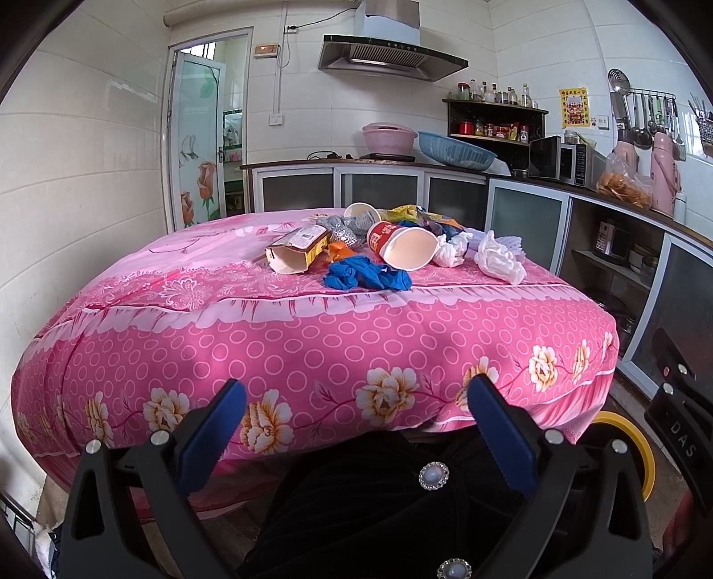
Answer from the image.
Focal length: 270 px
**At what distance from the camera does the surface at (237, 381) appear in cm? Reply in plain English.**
Looking through the camera, the surface at (237, 381) is about 10.2 cm away.

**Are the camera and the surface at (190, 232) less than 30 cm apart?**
No

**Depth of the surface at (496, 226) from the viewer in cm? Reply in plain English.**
From the look of it, the surface at (496, 226) is 147.1 cm from the camera.

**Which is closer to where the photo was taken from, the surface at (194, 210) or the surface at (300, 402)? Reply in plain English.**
In this photo, of the surface at (194, 210) and the surface at (300, 402), the one closer to the camera is the surface at (300, 402).

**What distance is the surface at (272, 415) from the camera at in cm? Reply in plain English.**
Along the camera's viewing axis, the surface at (272, 415) is 17.5 cm out.

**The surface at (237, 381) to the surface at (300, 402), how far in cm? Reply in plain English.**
The real-world distance between the surface at (237, 381) and the surface at (300, 402) is approximately 8.7 cm.

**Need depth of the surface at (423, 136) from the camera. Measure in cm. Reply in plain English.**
From where the picture was taken, the surface at (423, 136) is about 143.8 cm away.

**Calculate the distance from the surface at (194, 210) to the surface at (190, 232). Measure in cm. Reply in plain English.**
From the surface at (194, 210) to the surface at (190, 232) it is 174.9 cm.

